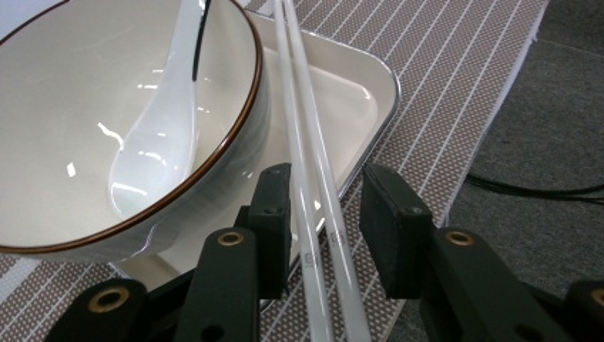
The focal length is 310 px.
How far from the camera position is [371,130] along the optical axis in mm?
160

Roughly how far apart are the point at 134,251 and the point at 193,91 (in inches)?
2.59

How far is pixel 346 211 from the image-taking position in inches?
5.55

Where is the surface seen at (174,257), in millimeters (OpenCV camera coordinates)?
(-58, 39, 140)

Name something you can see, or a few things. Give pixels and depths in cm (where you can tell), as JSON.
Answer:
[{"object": "mat", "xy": [443, 79], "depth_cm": 17.2}, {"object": "round bowl", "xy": [87, 214]}, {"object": "white ceramic spoon", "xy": [153, 151], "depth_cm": 13.8}, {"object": "tray", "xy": [356, 93], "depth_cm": 17.1}]

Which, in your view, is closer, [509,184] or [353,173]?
[353,173]

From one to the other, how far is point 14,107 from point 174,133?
0.064 metres

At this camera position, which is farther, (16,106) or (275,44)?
(275,44)

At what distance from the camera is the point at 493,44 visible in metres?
0.178

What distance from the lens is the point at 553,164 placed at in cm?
84.1

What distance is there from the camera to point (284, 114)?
0.167 meters

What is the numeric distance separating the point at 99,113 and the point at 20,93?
2.8cm

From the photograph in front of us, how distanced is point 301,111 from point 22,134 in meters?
0.123

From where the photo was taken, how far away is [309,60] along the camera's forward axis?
0.183 meters

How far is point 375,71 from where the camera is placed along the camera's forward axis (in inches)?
6.40

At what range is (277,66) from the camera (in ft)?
0.613

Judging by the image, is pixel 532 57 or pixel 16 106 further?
pixel 532 57

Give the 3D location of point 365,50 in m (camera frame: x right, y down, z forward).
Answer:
(0.039, -0.073, 0.188)
